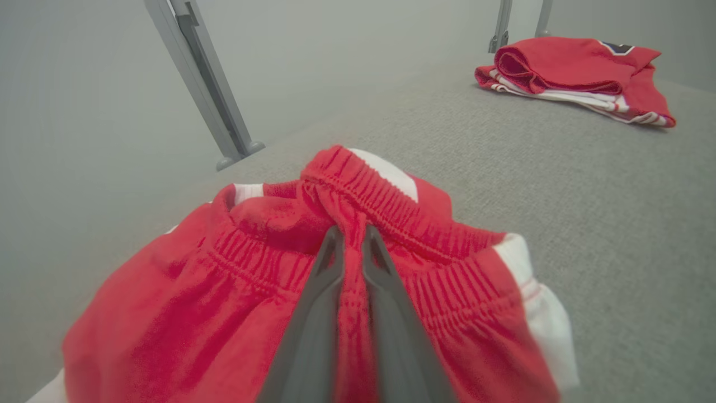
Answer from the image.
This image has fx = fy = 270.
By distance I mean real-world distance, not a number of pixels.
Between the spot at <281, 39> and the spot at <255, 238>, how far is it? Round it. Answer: 0.55 m
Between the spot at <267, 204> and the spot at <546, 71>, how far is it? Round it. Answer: 0.35 m
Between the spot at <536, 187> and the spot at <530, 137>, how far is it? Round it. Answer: 0.07 m
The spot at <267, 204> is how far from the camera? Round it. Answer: 0.12 m
